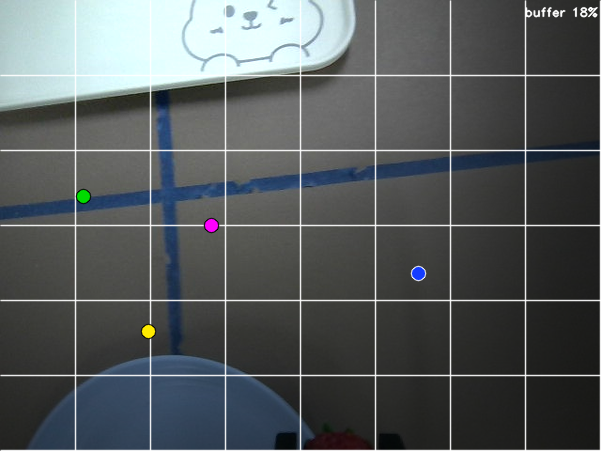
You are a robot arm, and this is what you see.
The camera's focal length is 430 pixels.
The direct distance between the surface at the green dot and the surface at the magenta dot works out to 10 cm.
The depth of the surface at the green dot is 31 cm.
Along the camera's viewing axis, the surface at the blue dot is 28 cm out.
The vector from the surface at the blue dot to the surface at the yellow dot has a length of 18 cm.
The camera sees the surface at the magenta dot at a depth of 30 cm.
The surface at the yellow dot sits 29 cm from the camera.
